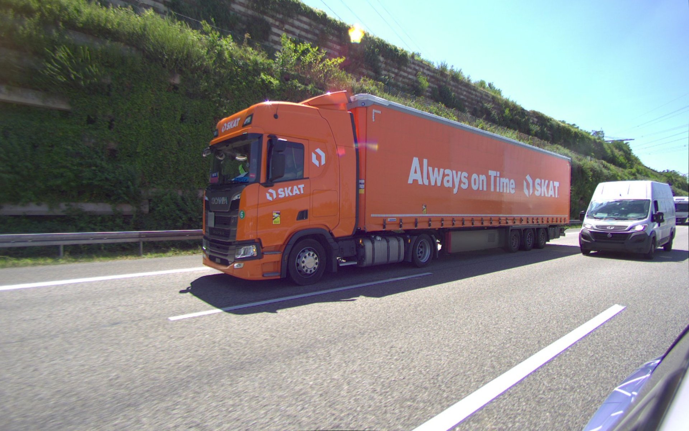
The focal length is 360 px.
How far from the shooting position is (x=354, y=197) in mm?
7893

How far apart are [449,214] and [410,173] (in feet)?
6.68

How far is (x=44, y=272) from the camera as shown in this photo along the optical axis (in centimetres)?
791

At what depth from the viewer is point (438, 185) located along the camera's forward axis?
9.86 m

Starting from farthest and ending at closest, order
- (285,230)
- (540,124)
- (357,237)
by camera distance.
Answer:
(540,124)
(357,237)
(285,230)

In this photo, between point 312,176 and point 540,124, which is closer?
point 312,176

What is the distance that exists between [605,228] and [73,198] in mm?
18633

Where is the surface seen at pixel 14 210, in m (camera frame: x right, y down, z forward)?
(-10.64, -0.03, 11.67)

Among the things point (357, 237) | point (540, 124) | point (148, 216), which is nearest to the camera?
point (357, 237)

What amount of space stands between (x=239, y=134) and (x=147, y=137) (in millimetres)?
8247

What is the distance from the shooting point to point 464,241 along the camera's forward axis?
35.8ft

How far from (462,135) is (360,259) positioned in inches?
204

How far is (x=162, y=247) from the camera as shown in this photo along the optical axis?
13247mm

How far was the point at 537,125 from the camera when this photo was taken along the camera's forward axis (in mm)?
53580

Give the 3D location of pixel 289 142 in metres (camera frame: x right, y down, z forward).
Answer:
(-0.98, -1.28, 6.89)

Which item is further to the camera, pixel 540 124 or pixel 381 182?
pixel 540 124

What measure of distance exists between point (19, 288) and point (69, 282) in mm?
723

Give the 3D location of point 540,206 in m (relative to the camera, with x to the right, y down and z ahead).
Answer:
(8.10, -0.18, 14.40)

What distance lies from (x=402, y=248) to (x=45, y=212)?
39.7 ft

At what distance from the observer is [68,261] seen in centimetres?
958

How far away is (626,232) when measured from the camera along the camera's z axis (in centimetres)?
1191

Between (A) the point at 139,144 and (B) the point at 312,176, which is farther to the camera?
(A) the point at 139,144

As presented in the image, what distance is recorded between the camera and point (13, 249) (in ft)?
35.0
